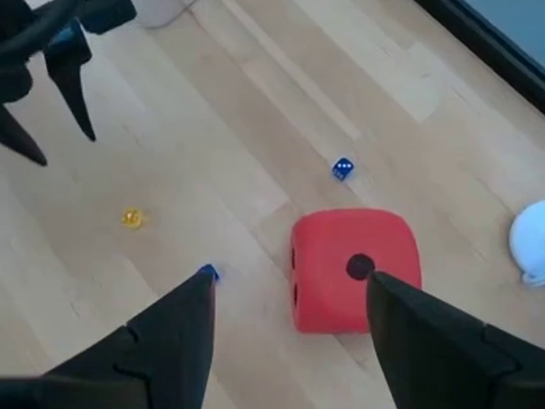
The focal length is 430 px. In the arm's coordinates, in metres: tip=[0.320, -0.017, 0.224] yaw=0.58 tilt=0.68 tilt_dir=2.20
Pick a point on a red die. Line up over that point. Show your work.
Red die: pixel (350, 243)
Spot straight below the gripper: (279, 334)
Gap right in the picture ≈ 0.045 m
Gap up in the picture ≈ 0.054 m
Picture right, in the arm's axes = (cos(yaw), sin(yaw)) = (cos(0.58), sin(0.58)) = (0.836, 0.548)
Picture up, in the arm's axes = (-sin(yaw), cos(yaw)) = (-0.548, 0.836)
Move = gap right × picture right + gap up × picture up = 0.045 × (0.836, 0.548) + 0.054 × (-0.548, 0.836) = (0.008, 0.070) m
New position = tip + move = (0.320, -0.017) + (0.008, 0.070) = (0.328, 0.053) m
Distance to move = √(0.008² + 0.070²) = 0.070 m
Lined up already (within 0.02 m)? 0.070 ≥ 0.02, so no
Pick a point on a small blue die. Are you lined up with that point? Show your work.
Small blue die: pixel (344, 166)
Spot straight below the gripper: (279, 334)
Gap right in the picture ≈ 0.057 m
Gap up in the picture ≈ 0.141 m
Picture right, in the arm's axes = (cos(yaw), sin(yaw)) = (cos(0.58), sin(0.58)) = (0.836, 0.548)
Picture up, in the arm's axes = (-sin(yaw), cos(yaw)) = (-0.548, 0.836)
Move = gap right × picture right + gap up × picture up = 0.057 × (0.836, 0.548) + 0.141 × (-0.548, 0.836) = (-0.030, 0.149) m
New position = tip + move = (0.320, -0.017) + (-0.030, 0.149) = (0.290, 0.132) m
Distance to move = √((-0.030)² + 0.149²) = 0.152 m
Lined up (within 0.02 m)? 0.152 ≥ 0.02, so no
